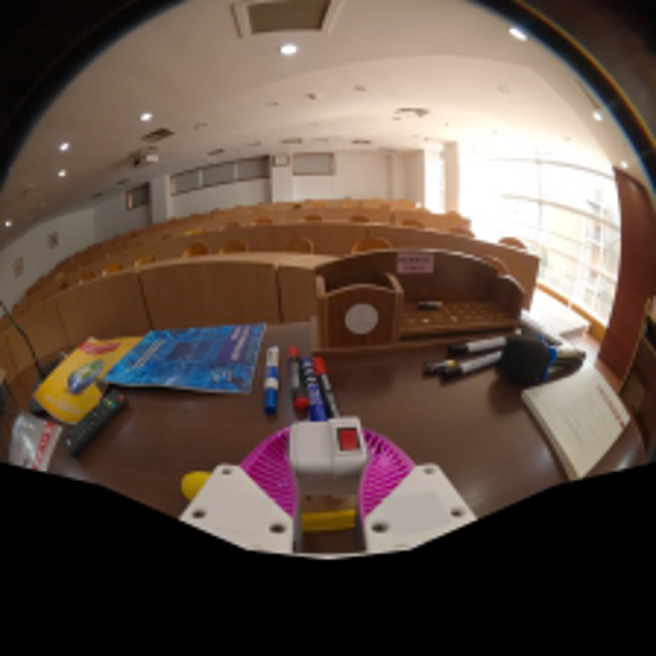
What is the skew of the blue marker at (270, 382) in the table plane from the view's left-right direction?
About 81 degrees
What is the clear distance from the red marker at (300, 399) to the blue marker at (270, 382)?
About 1.4 cm
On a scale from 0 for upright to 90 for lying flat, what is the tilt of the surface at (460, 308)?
About 85 degrees
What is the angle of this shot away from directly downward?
About 62 degrees
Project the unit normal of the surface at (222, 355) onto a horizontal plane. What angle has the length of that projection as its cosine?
About 87 degrees
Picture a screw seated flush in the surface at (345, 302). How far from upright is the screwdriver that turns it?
About 85 degrees
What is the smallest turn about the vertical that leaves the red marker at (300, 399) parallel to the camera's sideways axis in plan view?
About 78 degrees
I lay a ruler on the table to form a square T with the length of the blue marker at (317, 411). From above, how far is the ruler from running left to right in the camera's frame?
About 11 degrees
